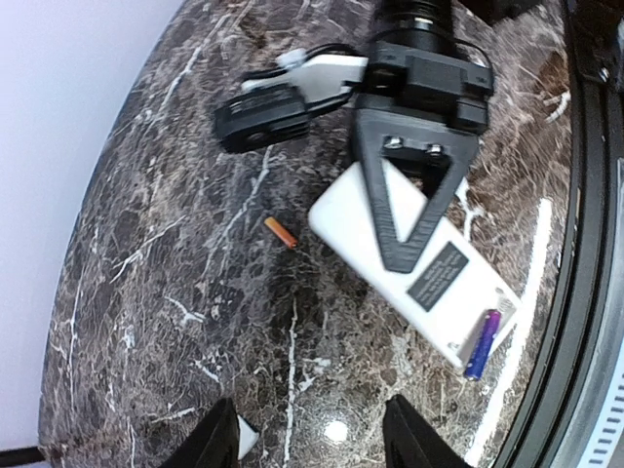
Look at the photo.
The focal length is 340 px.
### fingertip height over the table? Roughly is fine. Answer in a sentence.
The drop is 9 inches.

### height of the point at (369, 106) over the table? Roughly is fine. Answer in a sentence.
Its height is 7 inches.

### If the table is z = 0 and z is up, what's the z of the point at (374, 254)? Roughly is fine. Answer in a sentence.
Its height is 6 inches.

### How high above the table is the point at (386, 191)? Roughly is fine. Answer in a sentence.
Its height is 6 inches.

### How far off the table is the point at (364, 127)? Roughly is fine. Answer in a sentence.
It's 7 inches up.

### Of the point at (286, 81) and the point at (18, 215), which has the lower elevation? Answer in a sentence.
It's the point at (18, 215).

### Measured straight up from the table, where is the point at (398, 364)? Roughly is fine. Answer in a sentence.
It's 0 inches up.

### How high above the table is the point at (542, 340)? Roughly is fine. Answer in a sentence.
Its height is 0 inches.

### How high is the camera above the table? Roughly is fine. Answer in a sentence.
It's 12 inches up.

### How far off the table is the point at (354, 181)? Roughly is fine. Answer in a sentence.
It's 6 inches up.

